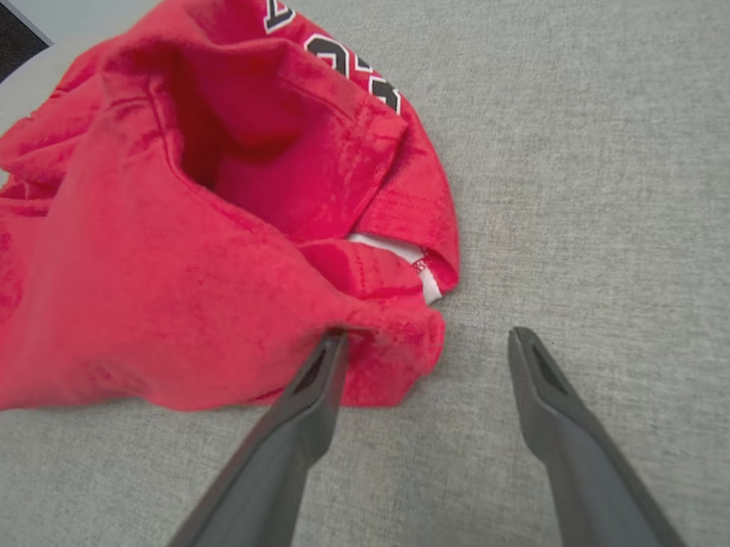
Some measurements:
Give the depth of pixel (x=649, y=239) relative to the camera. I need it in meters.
0.105 m

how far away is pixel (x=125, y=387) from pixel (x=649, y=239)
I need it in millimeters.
163 mm

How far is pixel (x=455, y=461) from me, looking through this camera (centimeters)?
10.2 cm

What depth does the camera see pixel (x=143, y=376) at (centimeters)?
11.9 cm

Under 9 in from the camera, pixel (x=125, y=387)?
yes

